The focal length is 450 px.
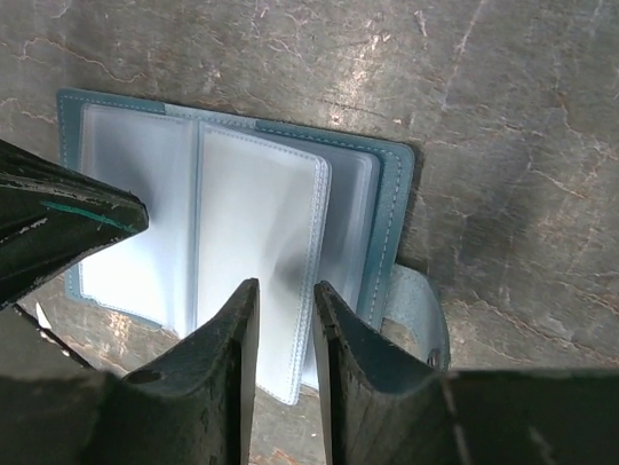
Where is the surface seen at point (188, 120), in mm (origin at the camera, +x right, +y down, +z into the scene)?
(-47, -43, 173)

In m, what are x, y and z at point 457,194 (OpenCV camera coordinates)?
(0.047, -0.012, 0.147)

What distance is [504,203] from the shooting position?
0.142 meters

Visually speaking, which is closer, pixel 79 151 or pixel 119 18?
pixel 119 18

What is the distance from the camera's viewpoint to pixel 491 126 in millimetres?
137

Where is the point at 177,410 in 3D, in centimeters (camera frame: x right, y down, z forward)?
(-1.3, 1.7, 4.3)

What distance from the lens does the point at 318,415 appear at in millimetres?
195

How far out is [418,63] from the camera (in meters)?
0.140

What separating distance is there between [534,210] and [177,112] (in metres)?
0.134

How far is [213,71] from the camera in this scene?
0.168 metres

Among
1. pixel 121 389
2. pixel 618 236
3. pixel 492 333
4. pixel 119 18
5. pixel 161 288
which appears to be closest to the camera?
pixel 121 389

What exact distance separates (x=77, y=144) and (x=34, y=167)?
54mm

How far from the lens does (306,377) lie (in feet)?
0.584

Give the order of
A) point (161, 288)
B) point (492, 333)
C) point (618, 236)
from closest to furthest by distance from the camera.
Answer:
1. point (618, 236)
2. point (492, 333)
3. point (161, 288)

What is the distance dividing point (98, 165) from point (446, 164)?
149 millimetres

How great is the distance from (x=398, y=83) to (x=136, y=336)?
0.176 m

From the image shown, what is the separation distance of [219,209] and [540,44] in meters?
0.118

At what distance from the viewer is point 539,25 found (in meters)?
0.126

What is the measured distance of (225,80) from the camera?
0.167m

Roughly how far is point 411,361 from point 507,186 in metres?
0.080

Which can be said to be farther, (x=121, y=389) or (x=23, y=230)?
(x=23, y=230)

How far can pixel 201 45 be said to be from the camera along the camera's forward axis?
16.7 centimetres

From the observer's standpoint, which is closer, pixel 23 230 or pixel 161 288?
pixel 23 230
